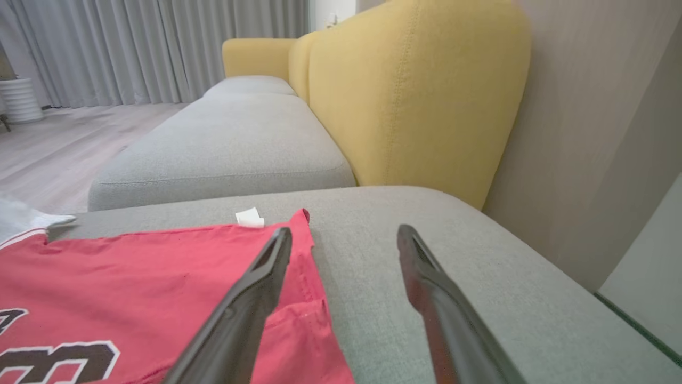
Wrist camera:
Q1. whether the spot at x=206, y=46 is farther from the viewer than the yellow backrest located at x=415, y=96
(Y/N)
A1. Y

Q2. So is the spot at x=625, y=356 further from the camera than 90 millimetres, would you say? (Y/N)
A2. Y

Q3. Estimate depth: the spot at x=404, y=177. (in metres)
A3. around 0.550 metres

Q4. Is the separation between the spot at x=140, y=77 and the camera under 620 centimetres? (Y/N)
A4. Y

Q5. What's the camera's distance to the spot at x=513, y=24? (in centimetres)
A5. around 44.5 centimetres

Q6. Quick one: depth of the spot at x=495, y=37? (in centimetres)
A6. around 44.3 centimetres

